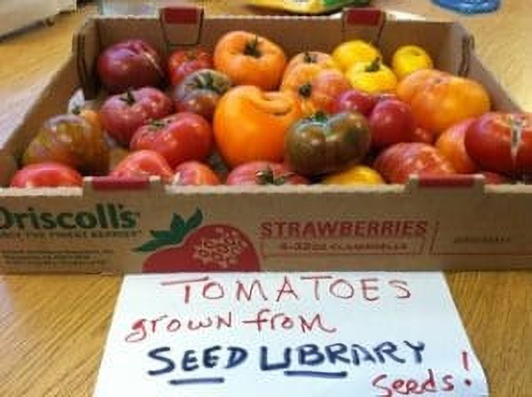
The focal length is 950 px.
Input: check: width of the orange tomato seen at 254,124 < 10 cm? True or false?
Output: True
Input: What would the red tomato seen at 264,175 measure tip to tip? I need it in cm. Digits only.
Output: 7.3
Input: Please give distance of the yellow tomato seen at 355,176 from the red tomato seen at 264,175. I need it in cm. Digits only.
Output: 8.4
